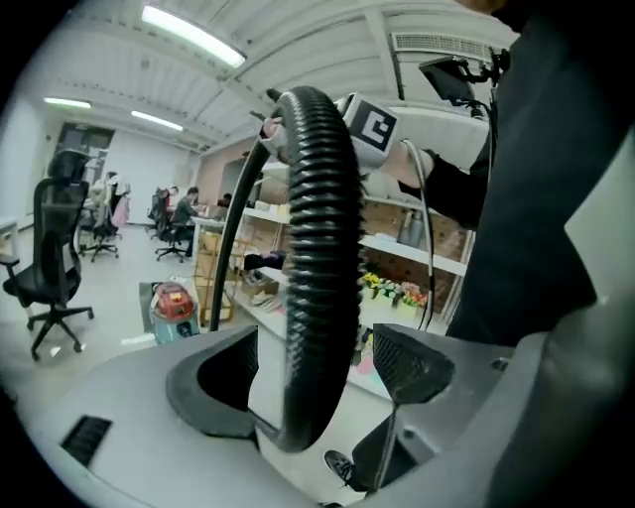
Query: What's the 3D distance the point at (216, 139) to the point at (426, 252), in feet? Roughly is fine.
Result: 16 ft.
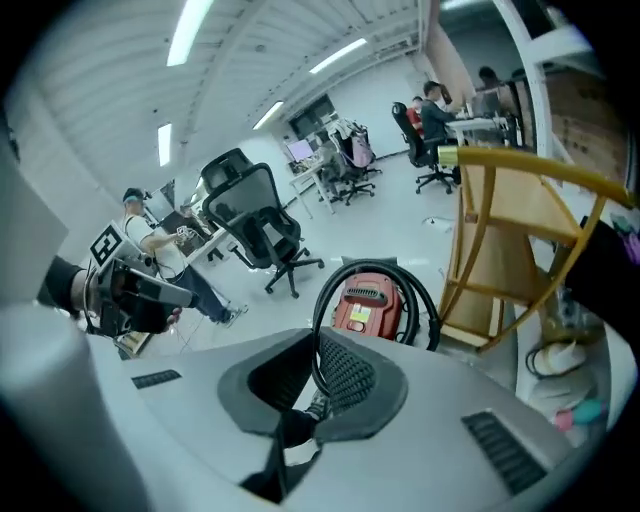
Query: What's the 3D distance the point at (425, 185) to the point at (258, 332), in feet? Roughly is fine.
Result: 9 ft.
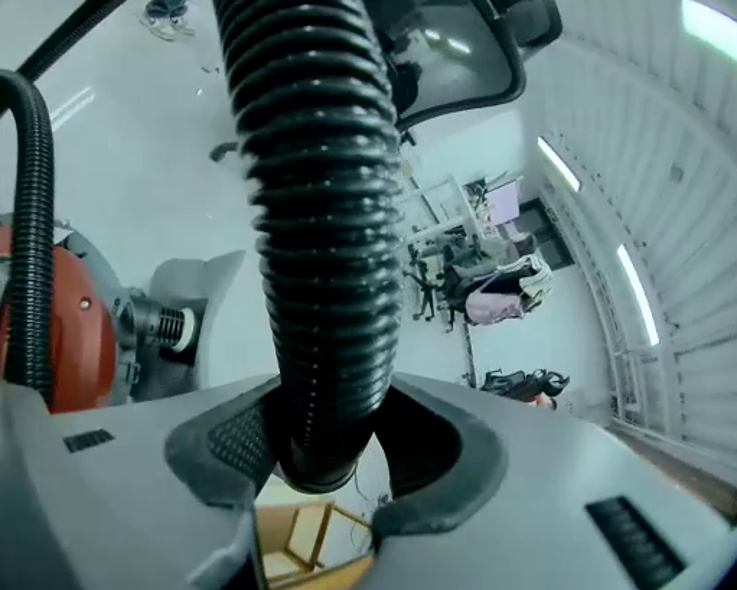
Query: What's the 3D distance the point at (217, 290) to the point at (502, 156), in feet? Roughly is fine.
Result: 17 ft.
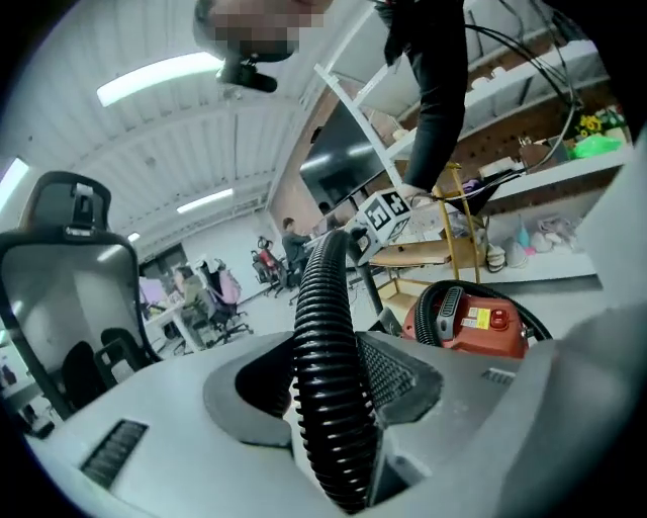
Query: What's the 3D distance the point at (455, 240) to the point at (409, 290), in feet? Roughly is fine.
Result: 2 ft.
